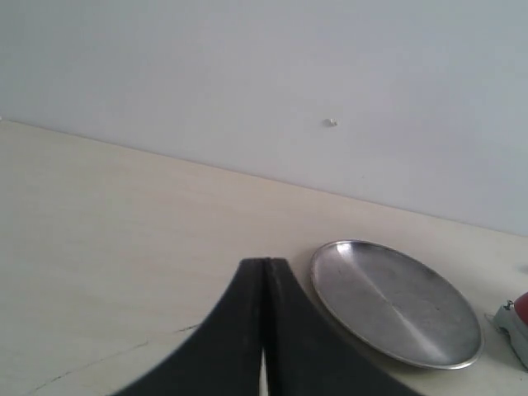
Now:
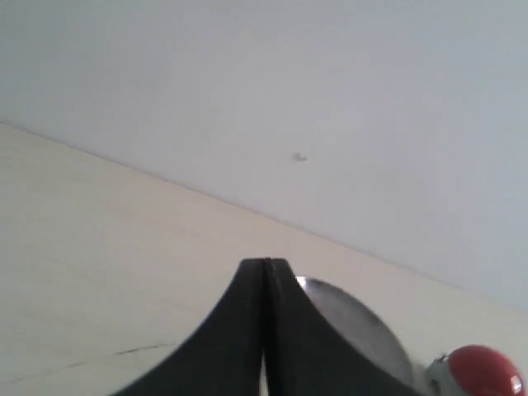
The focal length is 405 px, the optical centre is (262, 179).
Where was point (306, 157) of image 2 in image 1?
[338, 121]
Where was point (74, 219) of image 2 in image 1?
[121, 212]
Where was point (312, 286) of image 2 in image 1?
[358, 249]
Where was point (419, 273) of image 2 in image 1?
[474, 224]
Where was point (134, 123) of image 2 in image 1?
[163, 113]
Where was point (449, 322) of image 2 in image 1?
[512, 269]
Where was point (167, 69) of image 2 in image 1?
[186, 54]
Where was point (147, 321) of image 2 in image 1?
[202, 299]
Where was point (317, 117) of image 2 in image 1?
[344, 77]
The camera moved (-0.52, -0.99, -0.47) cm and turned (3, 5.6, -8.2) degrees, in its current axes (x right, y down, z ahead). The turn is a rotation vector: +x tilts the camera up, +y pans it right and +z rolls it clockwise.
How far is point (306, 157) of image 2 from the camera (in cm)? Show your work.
Same point in image 1: (338, 121)
Lens distortion: small
Without the rotation = (338, 121) rotated by (-3, -5.6, 8.2) degrees = (303, 151)
Shift in y = 151 - 157 = -6 px, too small to triangulate
Depth ≈ 69.4 cm
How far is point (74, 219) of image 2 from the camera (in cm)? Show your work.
Same point in image 1: (121, 212)
Lens distortion: small
Without the rotation = (121, 212) rotated by (-3, -5.6, 8.2) degrees = (69, 211)
Shift in y = 211 - 219 = -8 px, too small to triangulate
Depth ≈ 49.9 cm
